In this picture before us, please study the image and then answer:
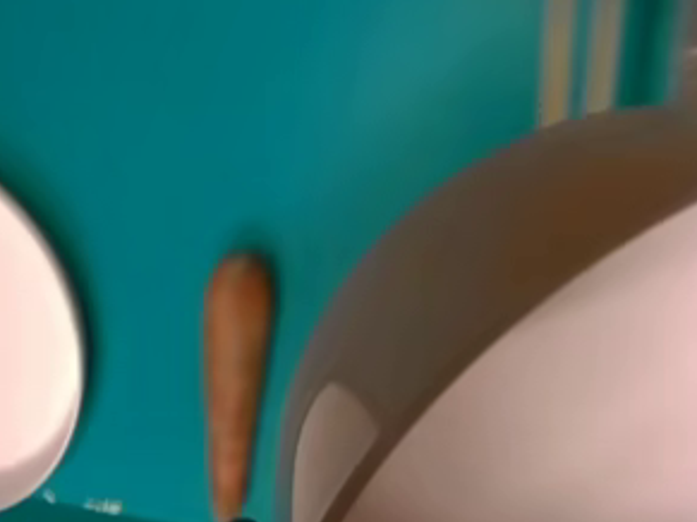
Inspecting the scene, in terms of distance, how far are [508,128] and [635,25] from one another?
54mm

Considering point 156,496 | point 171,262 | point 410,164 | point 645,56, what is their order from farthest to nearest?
point 156,496
point 171,262
point 410,164
point 645,56

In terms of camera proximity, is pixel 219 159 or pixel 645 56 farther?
pixel 219 159

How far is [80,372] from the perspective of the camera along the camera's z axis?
0.34m

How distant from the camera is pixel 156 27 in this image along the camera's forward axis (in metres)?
0.31

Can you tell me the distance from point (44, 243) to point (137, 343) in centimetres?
6.1

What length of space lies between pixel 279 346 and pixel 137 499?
113mm

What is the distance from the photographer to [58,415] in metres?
0.35

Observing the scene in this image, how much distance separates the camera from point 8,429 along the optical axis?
1.208 ft

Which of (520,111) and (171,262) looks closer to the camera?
(520,111)

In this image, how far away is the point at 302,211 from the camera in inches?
12.50

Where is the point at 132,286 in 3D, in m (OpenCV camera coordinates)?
(-0.097, 0.011, 0.340)

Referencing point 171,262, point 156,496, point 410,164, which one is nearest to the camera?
point 410,164

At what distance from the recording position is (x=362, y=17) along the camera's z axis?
0.30m

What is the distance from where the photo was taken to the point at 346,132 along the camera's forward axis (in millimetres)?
308

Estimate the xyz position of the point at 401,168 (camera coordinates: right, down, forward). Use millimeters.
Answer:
(20, -36, 307)

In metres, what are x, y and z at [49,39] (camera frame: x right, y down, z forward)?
(-0.128, -0.095, 0.322)

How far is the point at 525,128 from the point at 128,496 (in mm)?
249

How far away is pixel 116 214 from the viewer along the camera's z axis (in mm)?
333

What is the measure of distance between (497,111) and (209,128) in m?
0.11

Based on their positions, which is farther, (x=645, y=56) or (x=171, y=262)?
(x=171, y=262)

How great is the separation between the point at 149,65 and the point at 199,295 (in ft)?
0.32

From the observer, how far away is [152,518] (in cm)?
36.8
